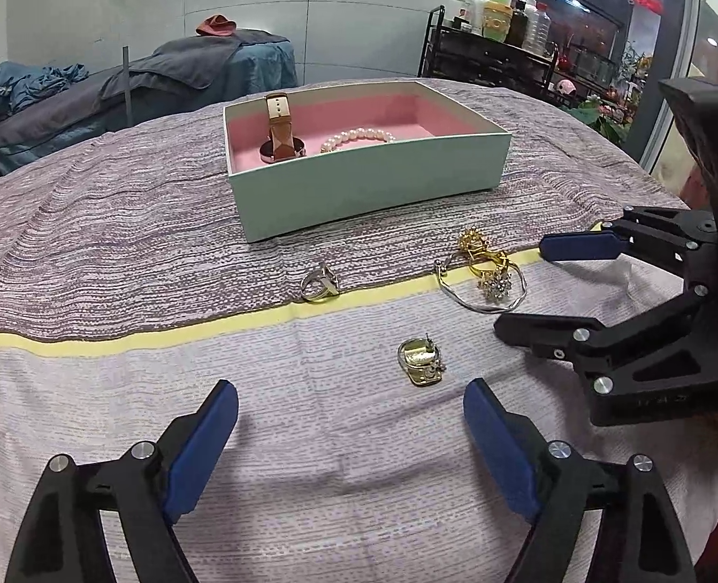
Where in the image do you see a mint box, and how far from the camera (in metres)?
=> (371, 182), 0.197m
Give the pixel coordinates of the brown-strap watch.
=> (281, 134)
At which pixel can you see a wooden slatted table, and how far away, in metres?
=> Not visible
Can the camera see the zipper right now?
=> No
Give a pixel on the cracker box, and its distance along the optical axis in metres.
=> Not found
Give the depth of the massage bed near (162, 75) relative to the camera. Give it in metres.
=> 0.582m
